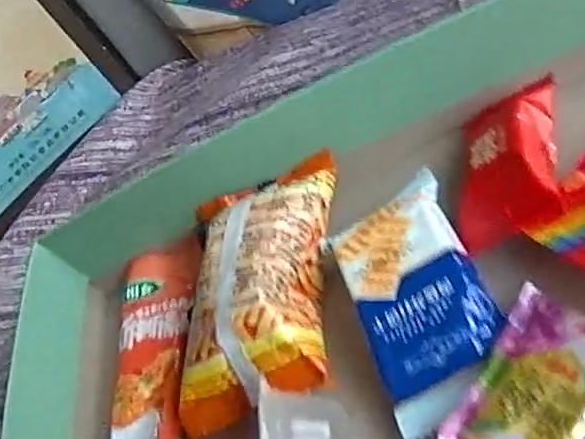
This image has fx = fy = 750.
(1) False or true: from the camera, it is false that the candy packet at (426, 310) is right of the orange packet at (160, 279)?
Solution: false
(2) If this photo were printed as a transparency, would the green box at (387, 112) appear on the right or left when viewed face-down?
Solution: left
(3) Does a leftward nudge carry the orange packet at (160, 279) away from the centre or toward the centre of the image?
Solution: away from the centre
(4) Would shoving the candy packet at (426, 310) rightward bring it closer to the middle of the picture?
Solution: no
